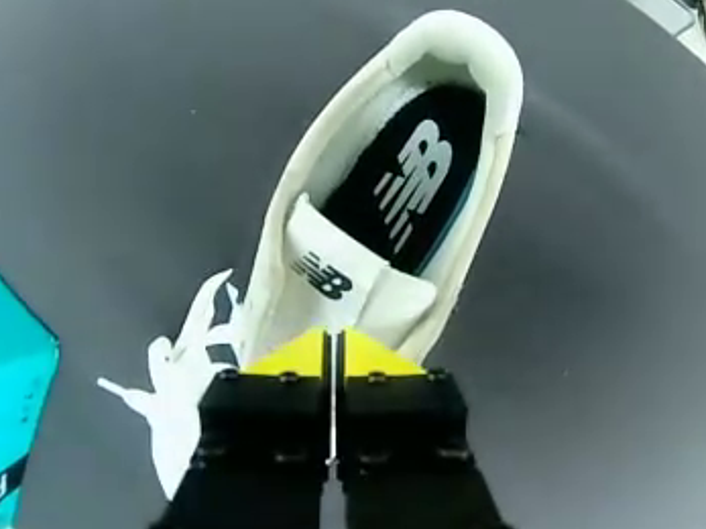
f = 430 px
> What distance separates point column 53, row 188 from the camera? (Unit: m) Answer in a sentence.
As far as I can tell, point column 53, row 188 is 0.241m from the camera.
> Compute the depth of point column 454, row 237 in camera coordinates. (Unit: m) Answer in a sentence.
From the viewpoint of this photo, point column 454, row 237 is 0.152m away.
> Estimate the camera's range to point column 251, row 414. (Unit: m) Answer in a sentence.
Point column 251, row 414 has a depth from the camera of 0.077m.
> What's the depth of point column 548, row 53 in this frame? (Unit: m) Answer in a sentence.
The distance from the camera to point column 548, row 53 comes out to 0.224m.
